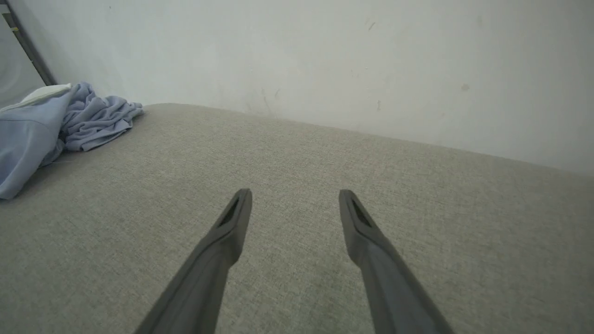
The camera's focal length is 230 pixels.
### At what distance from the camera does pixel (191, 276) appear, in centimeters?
6.5 cm.

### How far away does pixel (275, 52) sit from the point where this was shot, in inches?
Somewhere near 18.2 in.

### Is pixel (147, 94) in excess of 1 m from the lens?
no

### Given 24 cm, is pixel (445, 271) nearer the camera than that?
yes

